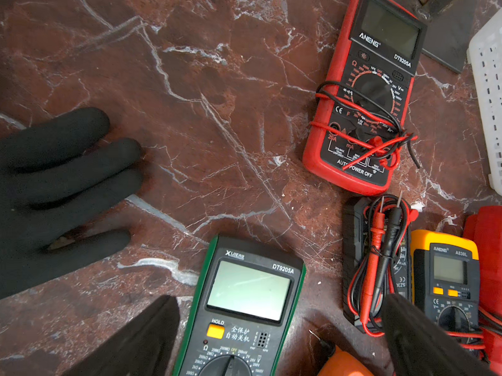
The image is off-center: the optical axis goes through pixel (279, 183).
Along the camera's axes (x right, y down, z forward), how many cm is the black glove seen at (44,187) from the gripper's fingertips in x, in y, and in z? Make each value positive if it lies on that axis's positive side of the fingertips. (-16.1, -4.8, 5.1)
